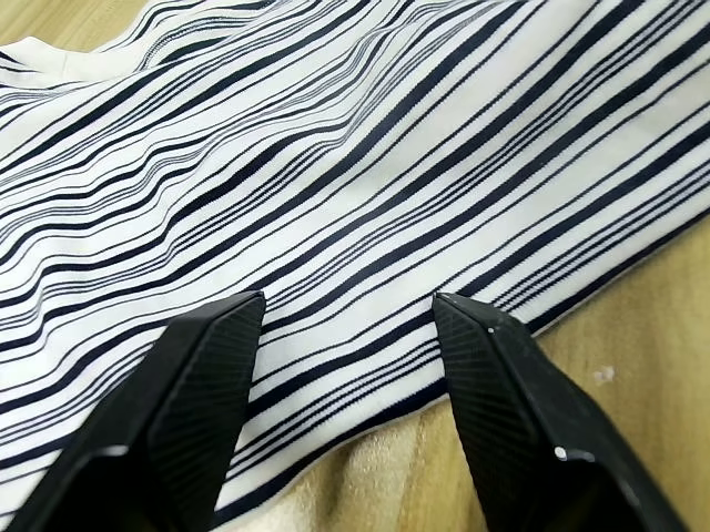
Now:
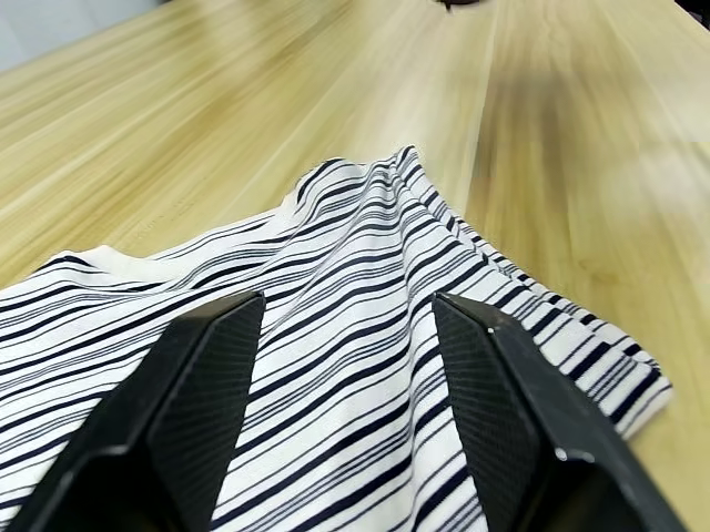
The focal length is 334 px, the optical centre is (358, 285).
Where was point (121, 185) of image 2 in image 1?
out of view
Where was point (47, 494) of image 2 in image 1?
on the gripper
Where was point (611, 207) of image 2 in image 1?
out of view
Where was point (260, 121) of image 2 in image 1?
out of view
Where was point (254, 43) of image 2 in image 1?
out of view
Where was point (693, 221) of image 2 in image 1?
out of view
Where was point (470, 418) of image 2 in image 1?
on the gripper
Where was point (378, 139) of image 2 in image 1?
out of view
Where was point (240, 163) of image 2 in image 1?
out of view
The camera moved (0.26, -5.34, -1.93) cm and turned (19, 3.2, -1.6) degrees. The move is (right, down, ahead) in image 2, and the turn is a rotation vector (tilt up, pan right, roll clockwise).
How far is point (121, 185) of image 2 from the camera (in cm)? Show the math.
Same point in image 1: out of view, so can't triangulate
Depth ≈ 29.6 cm
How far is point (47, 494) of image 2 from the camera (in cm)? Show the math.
Same point in image 1: it moves with the camera, so can't triangulate
Depth ≈ 4.4 cm
